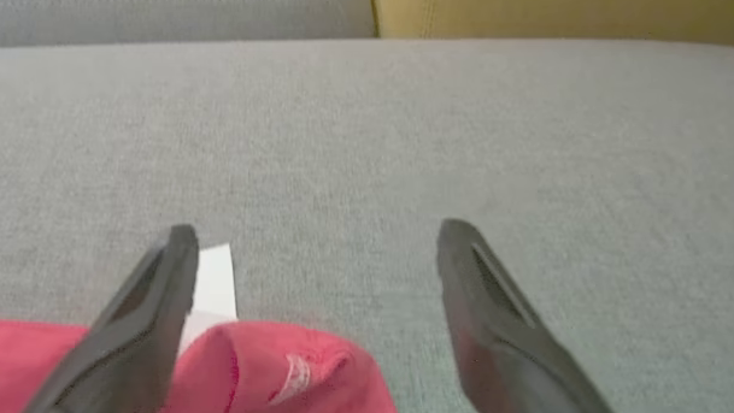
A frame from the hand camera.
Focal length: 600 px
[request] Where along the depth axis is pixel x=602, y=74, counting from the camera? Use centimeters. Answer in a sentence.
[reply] The camera's distance to pixel x=602, y=74 comes out to 35.4 cm.
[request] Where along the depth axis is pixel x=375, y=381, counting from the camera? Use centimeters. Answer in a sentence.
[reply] The camera's distance to pixel x=375, y=381 comes out to 17.8 cm.
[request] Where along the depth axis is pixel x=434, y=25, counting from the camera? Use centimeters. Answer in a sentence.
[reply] The camera's distance to pixel x=434, y=25 comes out to 49.5 cm.
